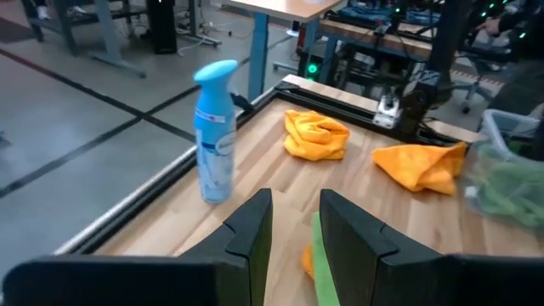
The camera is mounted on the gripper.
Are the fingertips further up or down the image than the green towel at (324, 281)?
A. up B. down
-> A
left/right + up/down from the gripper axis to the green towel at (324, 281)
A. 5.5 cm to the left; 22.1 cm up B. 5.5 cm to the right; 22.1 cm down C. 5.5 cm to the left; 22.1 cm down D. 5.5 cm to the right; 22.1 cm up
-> B
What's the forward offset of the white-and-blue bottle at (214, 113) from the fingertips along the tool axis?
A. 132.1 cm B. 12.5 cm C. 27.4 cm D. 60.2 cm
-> C
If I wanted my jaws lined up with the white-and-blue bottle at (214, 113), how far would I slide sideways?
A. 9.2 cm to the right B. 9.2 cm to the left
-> B
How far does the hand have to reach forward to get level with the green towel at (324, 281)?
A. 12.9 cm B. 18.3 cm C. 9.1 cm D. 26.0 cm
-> B
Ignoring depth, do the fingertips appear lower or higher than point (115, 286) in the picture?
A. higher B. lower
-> A
